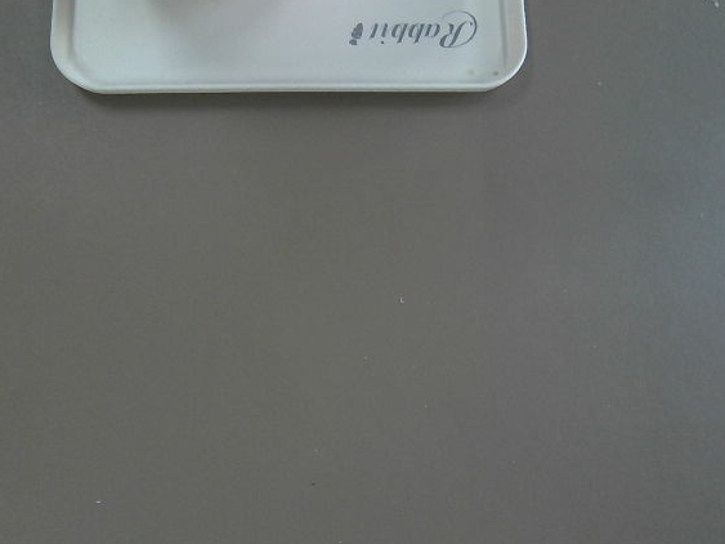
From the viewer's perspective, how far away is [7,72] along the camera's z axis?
1.233 feet

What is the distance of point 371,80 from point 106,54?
0.557ft

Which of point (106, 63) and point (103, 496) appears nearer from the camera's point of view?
point (103, 496)

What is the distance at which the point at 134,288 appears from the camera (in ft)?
1.19

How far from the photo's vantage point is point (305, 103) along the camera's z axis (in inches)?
15.32

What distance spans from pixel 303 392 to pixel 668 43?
343 millimetres

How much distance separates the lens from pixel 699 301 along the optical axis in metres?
0.39

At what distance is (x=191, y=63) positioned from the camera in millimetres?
381

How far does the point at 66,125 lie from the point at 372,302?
0.22m

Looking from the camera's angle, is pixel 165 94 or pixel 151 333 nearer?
pixel 151 333

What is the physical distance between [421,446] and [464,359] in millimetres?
59

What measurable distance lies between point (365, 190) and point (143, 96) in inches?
6.08

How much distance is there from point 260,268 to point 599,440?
233mm

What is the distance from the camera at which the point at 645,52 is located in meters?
0.41

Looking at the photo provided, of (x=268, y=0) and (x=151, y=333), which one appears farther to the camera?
(x=268, y=0)

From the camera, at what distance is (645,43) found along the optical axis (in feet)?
1.36

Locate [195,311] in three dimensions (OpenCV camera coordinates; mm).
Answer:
(-102, 24, 363)

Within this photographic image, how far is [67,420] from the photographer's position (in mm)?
348

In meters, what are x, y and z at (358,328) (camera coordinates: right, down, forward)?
(-0.002, 0.035, 0.370)

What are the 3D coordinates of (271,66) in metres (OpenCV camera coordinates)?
(-0.059, -0.133, 0.386)

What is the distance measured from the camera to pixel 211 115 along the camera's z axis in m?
0.38
